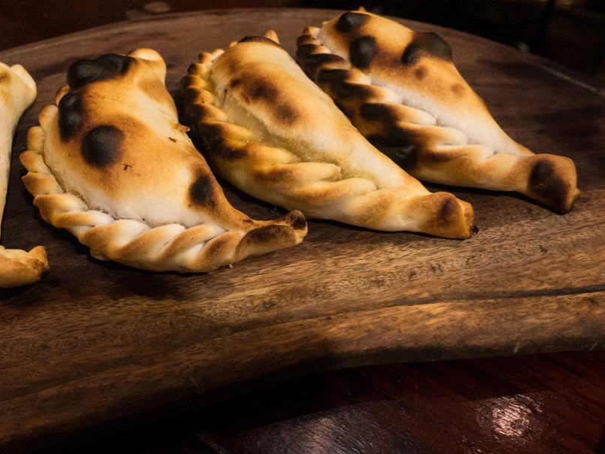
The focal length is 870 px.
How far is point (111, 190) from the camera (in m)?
0.30
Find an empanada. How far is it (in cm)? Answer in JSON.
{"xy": [303, 145], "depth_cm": 32.1}
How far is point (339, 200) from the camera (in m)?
0.30
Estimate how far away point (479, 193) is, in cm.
33.2
